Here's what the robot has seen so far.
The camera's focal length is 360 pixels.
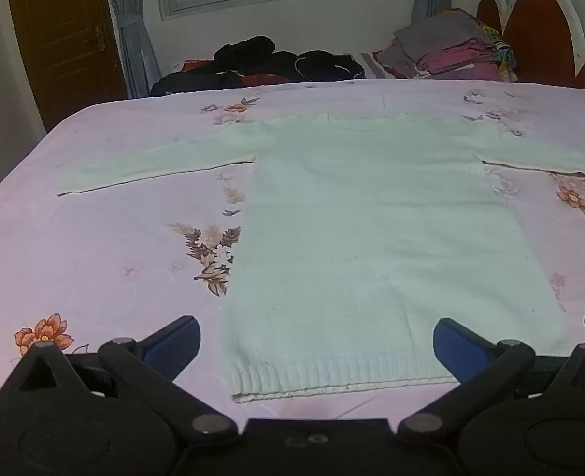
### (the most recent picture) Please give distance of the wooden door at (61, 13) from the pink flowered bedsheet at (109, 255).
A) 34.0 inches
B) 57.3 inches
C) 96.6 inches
C

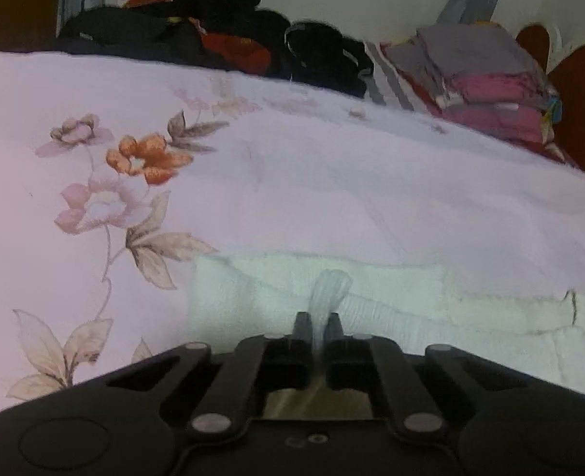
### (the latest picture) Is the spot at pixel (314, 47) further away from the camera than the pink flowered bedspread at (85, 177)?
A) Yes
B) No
A

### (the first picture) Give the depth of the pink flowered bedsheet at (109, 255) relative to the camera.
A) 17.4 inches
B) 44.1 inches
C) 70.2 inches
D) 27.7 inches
A

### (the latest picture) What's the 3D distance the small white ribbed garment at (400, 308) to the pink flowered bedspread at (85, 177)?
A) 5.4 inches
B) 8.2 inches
B

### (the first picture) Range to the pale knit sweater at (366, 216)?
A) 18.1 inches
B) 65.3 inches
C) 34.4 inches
A

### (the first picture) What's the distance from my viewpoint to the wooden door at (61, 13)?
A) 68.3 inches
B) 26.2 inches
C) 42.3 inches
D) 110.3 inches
A

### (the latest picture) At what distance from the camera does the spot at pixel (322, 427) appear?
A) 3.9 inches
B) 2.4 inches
B

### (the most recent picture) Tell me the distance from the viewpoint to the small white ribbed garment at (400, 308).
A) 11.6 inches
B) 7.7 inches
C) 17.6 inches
B

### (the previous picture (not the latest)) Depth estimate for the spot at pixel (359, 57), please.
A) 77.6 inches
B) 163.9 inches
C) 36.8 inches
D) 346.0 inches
A

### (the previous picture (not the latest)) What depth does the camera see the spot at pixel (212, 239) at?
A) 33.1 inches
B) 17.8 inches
B

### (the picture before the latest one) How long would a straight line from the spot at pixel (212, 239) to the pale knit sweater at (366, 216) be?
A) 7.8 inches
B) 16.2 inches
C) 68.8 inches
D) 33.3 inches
A

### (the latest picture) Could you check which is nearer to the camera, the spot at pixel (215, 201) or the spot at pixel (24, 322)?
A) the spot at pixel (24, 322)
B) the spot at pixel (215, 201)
A

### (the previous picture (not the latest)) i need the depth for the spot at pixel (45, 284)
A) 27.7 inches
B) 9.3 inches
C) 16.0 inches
C

